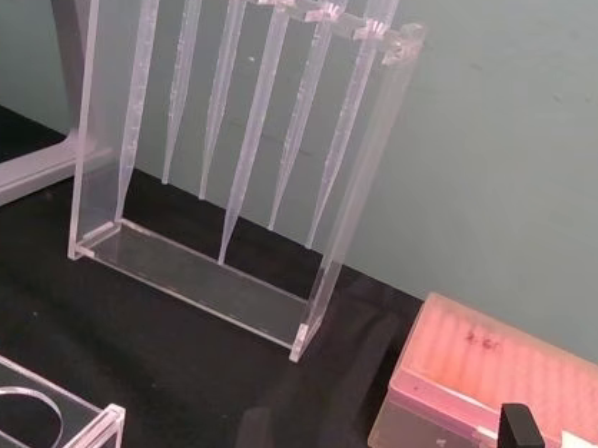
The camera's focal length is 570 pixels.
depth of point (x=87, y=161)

328mm.

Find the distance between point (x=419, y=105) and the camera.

662mm.

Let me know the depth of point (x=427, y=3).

619mm.

